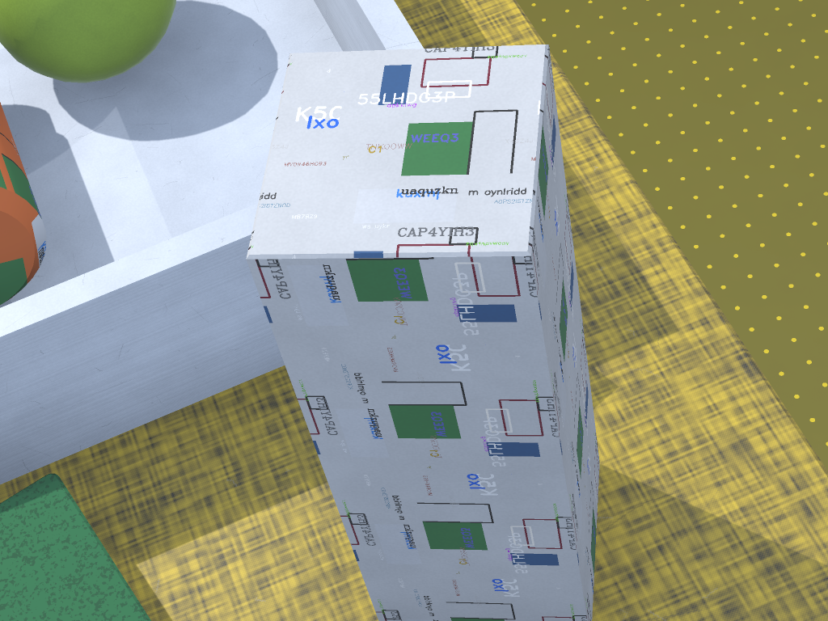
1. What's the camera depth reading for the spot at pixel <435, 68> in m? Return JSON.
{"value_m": 0.430}
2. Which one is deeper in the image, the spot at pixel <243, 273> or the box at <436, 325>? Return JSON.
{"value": "spot at pixel <243, 273>"}
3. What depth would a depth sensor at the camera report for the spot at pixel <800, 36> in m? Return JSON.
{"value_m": 1.554}
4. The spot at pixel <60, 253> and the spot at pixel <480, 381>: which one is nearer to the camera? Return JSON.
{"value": "spot at pixel <480, 381>"}
